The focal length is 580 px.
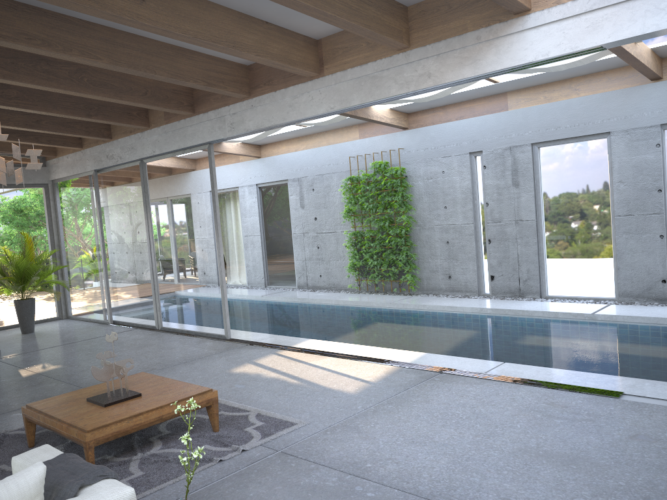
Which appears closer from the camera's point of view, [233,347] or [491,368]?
[491,368]

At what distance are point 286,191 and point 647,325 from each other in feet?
26.4

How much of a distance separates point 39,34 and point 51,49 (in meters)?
0.15

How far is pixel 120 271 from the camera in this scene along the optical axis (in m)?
9.99

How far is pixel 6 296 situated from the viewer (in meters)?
10.7

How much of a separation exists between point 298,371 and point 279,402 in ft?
3.22

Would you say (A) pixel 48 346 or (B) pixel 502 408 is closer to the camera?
(B) pixel 502 408

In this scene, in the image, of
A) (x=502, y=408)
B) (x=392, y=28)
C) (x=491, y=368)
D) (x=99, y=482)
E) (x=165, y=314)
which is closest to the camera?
(x=99, y=482)

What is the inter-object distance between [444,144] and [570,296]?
3.32 meters

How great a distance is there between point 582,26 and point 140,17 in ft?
11.4

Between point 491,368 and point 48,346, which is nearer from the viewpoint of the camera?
point 491,368

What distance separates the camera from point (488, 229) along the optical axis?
976 cm

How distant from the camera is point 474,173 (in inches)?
389

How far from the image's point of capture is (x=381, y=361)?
20.3 feet

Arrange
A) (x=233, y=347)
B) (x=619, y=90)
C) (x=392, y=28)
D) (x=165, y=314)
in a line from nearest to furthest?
(x=392, y=28) → (x=233, y=347) → (x=619, y=90) → (x=165, y=314)

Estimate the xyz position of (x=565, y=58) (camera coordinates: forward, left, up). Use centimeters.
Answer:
(468, -188, 155)

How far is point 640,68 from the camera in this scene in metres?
7.38

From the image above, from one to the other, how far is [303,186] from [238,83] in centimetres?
576

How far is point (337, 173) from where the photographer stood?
11912mm

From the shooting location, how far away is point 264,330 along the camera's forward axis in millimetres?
8883

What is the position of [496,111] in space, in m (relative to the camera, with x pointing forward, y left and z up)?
(9.56, -2.70, 2.29)

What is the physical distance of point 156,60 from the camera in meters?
6.09

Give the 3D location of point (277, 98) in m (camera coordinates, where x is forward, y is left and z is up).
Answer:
(6.72, 0.65, 1.76)
